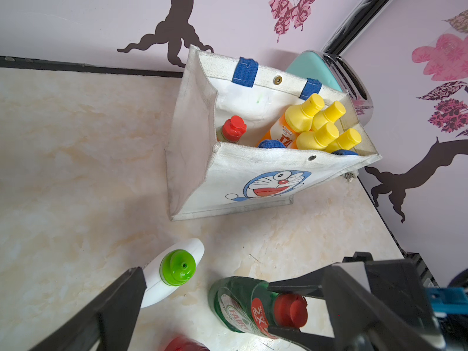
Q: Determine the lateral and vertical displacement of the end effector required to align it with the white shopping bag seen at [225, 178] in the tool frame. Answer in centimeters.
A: 0.9 left; 4.3 down
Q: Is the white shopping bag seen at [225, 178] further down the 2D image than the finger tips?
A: no
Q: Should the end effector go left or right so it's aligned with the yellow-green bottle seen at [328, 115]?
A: right
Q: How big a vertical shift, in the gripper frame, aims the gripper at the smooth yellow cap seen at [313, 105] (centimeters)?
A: 2.9 up
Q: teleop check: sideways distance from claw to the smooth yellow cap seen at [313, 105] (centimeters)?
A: 13.3 right
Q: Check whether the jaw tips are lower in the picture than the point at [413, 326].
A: no
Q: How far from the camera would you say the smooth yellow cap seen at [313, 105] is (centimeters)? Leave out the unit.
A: 32.1
